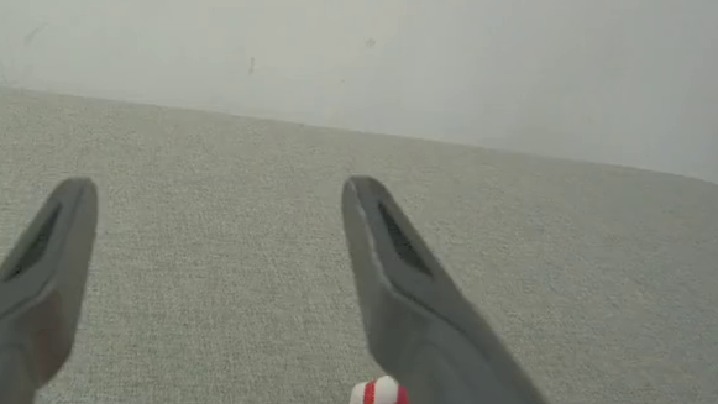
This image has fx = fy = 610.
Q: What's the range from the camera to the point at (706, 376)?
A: It's about 0.361 meters away.
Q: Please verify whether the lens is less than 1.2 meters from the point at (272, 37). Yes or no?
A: yes
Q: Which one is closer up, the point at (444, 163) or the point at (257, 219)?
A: The nearer one is the point at (257, 219).
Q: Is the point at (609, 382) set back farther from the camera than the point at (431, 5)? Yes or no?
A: no
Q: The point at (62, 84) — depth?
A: 0.599 meters, roughly.
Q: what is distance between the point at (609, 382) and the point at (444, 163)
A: 0.224 meters or so.
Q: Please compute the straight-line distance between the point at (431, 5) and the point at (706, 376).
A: That's roughly 0.453 meters.
